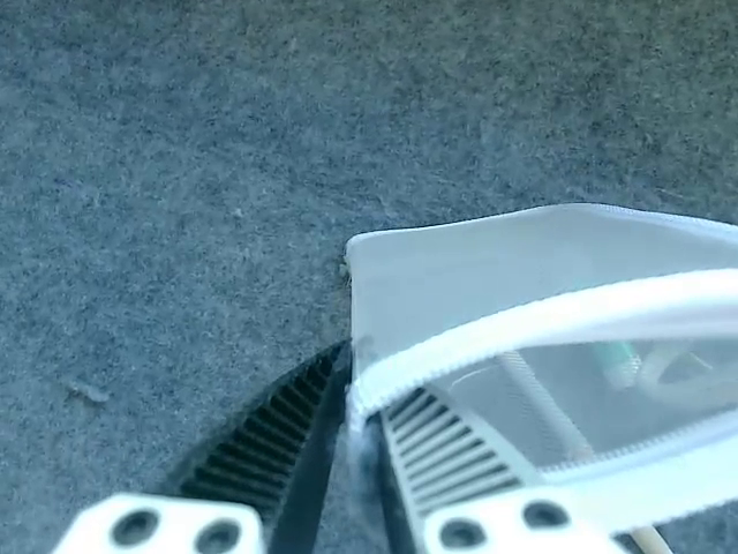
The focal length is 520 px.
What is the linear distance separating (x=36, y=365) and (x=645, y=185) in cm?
36.6

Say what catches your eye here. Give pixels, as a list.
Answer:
- white translucent pouch [519, 302]

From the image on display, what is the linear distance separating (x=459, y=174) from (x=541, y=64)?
0.083 m

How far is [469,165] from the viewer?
0.305 metres

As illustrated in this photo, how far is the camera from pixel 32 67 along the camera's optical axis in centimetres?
33.7

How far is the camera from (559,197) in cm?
29.8

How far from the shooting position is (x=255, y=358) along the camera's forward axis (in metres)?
0.298

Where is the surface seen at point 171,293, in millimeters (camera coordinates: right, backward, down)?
(-116, -308, 11)

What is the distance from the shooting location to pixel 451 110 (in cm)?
31.1

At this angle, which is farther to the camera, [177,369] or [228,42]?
[228,42]

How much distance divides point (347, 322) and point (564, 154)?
15.8cm

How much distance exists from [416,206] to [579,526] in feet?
0.805

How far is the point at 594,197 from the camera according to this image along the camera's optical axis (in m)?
0.297

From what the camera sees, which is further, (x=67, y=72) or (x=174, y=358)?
(x=67, y=72)

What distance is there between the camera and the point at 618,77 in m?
0.306

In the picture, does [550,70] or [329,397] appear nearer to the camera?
[329,397]

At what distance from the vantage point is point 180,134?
32.3 cm

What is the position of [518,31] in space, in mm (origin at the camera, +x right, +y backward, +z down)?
(90, -315, -147)
